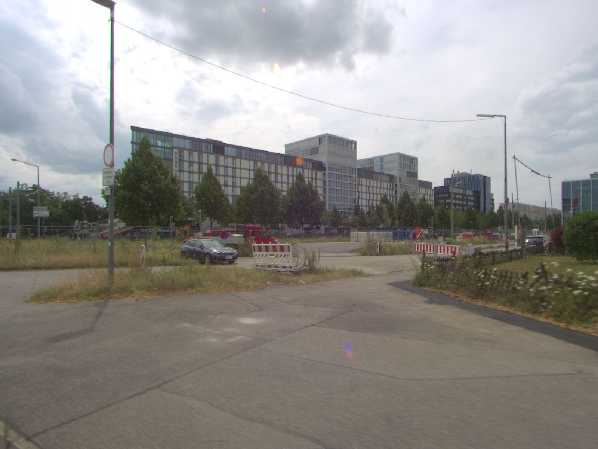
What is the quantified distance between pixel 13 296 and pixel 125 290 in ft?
11.3

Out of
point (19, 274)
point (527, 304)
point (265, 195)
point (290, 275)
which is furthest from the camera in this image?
point (265, 195)

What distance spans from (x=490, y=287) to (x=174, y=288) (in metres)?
7.40

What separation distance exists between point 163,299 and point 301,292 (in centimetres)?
325

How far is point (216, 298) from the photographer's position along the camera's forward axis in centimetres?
829

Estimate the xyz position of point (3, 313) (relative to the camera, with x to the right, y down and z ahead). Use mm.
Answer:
(-5757, 1671, 7475)

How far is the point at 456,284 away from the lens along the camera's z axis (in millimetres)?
8915

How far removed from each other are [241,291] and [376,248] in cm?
2293

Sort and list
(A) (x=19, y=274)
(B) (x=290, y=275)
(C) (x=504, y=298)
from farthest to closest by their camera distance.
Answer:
(A) (x=19, y=274) → (B) (x=290, y=275) → (C) (x=504, y=298)

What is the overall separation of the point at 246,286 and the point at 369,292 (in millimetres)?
3301

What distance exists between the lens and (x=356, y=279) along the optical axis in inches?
488

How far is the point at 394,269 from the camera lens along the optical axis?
17.6 metres

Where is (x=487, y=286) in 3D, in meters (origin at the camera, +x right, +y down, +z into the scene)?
(4.10, 1.29, 7.72)

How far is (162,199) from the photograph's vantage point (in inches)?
2051

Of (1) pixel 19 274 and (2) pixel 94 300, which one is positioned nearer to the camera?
(2) pixel 94 300

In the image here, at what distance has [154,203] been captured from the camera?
51.1 meters

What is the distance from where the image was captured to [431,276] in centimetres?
977

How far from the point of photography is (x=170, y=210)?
57507mm

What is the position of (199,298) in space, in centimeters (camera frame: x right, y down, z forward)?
(-223, 160, 838)

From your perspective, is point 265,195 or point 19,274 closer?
point 19,274

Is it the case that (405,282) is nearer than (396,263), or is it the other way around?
(405,282)

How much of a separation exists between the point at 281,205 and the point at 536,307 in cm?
6094

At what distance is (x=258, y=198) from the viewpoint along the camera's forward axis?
64.3 m
